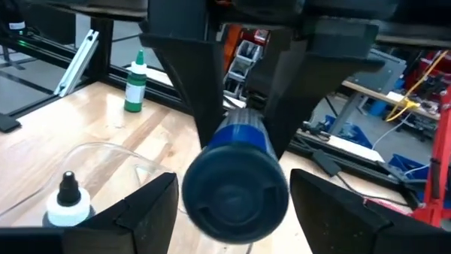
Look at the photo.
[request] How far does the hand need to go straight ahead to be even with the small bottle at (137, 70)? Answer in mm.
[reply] 366 millimetres.
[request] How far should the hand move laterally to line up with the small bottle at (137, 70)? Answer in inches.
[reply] Roughly 5.9 inches left.
